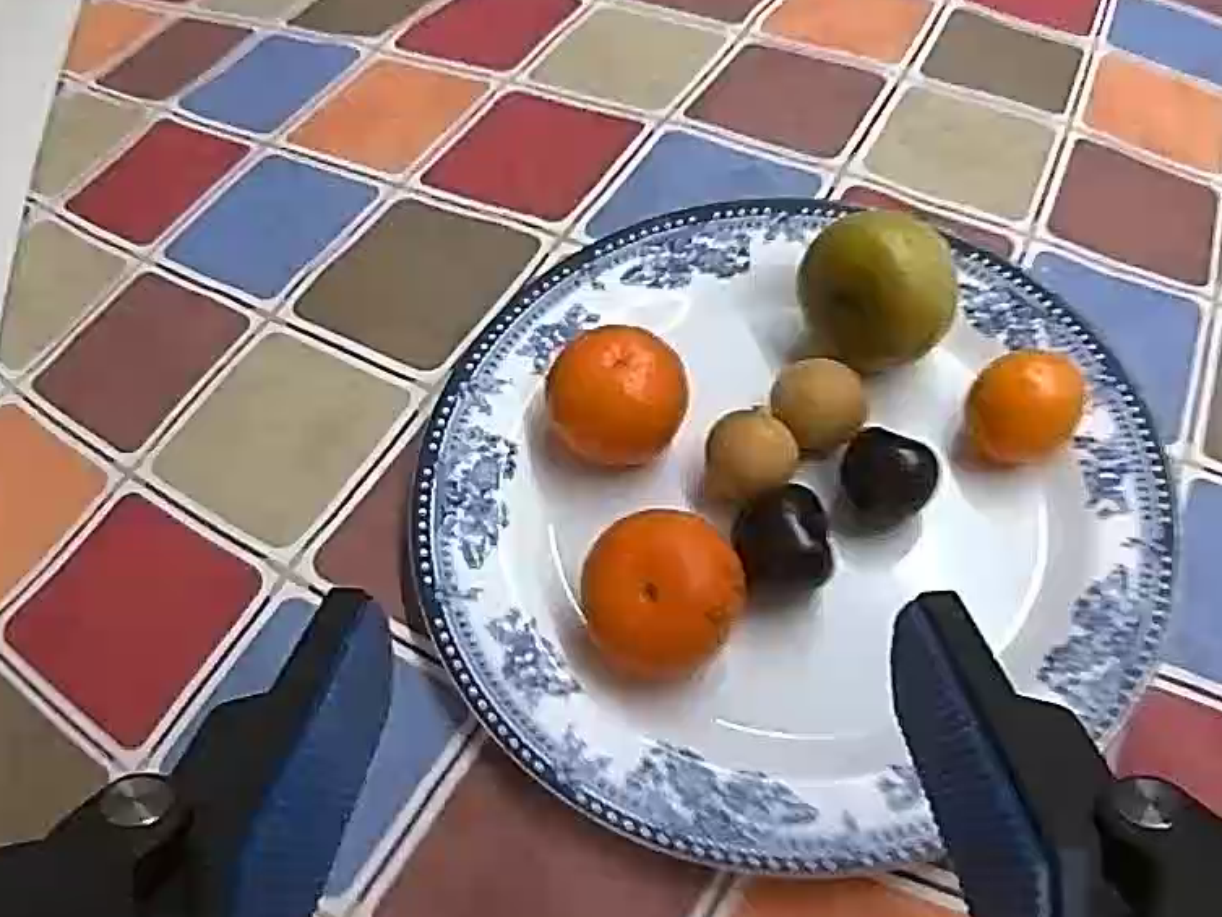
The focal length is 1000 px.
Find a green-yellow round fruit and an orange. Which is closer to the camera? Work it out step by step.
Green-yellow round fruit: pixel (873, 281), depth ≈ 28.1 cm
Orange: pixel (656, 581), depth ≈ 23.2 cm
Comparison: 23.2 < 28.1
Closer to the camera: orange
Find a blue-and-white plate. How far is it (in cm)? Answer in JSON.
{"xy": [774, 757], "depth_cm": 22.9}
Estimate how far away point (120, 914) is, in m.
0.06
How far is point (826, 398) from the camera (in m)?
0.28
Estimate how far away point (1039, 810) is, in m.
0.08
